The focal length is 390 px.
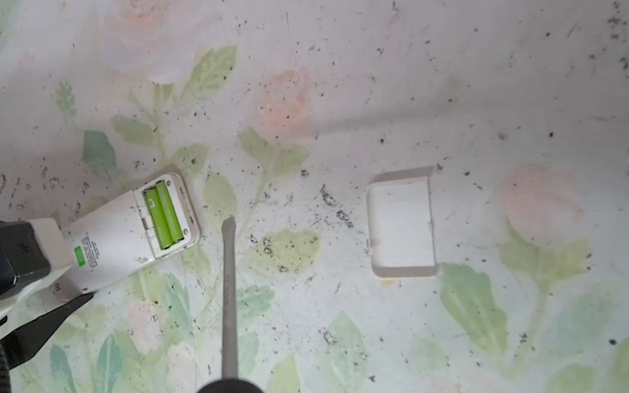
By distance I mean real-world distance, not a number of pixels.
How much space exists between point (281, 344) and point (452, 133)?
0.165m

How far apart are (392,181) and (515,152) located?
0.065 m

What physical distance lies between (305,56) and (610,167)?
0.580 feet

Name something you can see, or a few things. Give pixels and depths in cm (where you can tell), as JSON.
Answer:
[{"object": "screwdriver", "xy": [229, 298]}, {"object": "white cover", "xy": [402, 223], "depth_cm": 25.3}]

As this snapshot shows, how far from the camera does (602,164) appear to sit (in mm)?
241

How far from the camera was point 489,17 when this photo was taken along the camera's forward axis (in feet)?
0.840

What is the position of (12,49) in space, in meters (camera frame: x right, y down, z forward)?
(-0.291, -0.135, 0.330)

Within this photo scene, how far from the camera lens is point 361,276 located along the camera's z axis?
10.11 inches

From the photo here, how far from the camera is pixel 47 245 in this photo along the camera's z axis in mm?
183

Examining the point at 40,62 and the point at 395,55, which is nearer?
the point at 395,55

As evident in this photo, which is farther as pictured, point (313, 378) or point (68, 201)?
point (68, 201)

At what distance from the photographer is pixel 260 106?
0.911ft

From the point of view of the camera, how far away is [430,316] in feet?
0.815

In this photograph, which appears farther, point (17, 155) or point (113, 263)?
point (17, 155)

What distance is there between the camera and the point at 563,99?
24.6cm

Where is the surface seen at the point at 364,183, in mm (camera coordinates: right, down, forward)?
(29, -7, 261)

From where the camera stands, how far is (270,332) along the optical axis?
0.265 m

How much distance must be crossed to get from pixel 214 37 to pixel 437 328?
240mm
